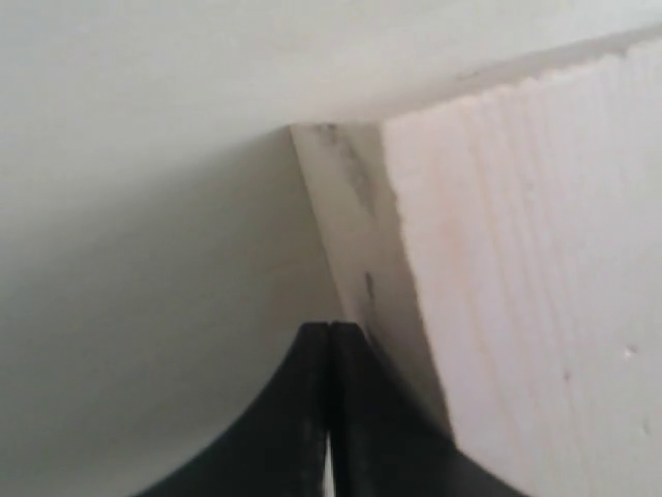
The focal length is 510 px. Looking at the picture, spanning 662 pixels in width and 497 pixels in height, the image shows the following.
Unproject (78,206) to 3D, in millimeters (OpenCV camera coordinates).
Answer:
(-63, -5, 129)

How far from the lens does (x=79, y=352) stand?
0.446ft

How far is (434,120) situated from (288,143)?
0.079 meters

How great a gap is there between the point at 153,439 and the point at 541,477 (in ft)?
0.353

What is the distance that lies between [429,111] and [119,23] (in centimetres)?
9.4

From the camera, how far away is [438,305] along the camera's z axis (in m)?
0.069

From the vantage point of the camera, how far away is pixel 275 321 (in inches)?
5.77

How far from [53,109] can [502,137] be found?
0.108m

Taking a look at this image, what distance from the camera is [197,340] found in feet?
0.467

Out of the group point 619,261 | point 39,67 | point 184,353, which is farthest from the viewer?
point 184,353

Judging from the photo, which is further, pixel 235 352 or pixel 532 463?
pixel 235 352

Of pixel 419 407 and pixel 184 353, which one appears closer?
pixel 419 407

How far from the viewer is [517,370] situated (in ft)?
0.240

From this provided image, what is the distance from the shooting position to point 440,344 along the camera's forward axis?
0.228ft

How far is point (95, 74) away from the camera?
0.125m

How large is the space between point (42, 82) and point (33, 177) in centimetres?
2.3

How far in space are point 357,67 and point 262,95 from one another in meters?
0.027

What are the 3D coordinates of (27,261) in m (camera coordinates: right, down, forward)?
(-0.076, 0.009, 0.129)

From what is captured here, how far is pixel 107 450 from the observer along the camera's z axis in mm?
142

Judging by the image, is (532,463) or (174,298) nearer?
(532,463)

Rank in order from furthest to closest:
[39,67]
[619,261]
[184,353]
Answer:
1. [184,353]
2. [39,67]
3. [619,261]

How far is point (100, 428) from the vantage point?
0.141m

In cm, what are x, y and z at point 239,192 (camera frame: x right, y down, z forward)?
(-2.4, -0.9, 13.8)
